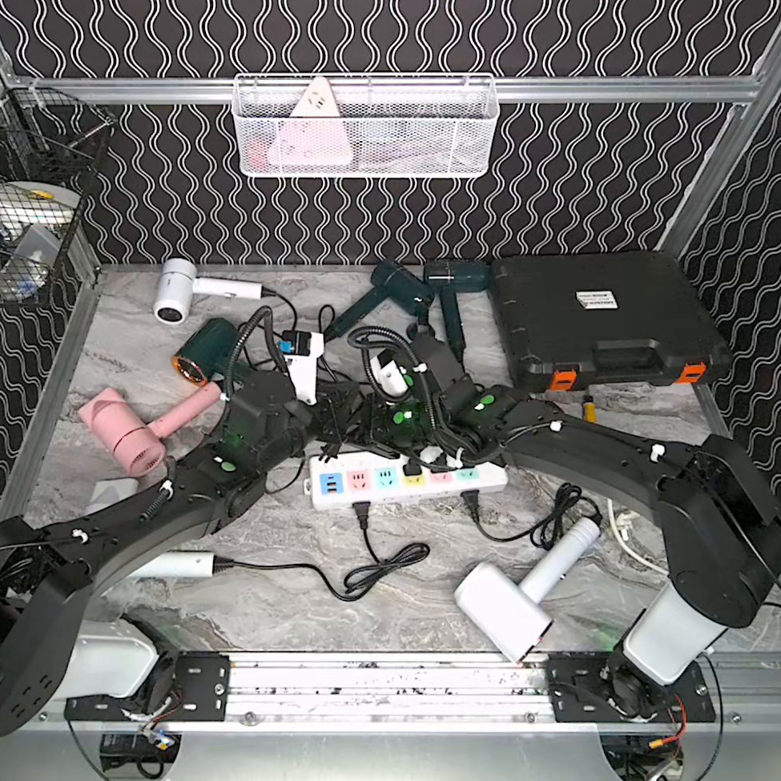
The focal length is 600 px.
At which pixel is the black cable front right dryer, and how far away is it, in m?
(545, 532), 0.877 m
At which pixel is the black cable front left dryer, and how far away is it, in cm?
(413, 553), 84.9 cm
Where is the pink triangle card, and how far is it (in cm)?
(316, 129), 93.8 cm
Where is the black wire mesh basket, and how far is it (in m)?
(5, 218), 0.831 m
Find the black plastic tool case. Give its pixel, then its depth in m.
(605, 319), 1.073 m
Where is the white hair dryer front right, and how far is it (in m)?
(511, 611), 0.782 m
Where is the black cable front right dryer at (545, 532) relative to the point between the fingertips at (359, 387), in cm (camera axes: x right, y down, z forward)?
27.4, 21.7, 4.6
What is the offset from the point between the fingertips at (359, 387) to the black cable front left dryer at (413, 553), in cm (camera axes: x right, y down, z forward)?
7.8, 23.8, 1.8
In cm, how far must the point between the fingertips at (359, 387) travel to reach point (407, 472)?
18.0
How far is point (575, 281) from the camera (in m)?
1.12
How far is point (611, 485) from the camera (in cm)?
52.5
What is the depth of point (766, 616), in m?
0.82
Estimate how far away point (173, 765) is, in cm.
71.1
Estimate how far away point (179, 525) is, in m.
0.56
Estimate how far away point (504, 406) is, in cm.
64.7
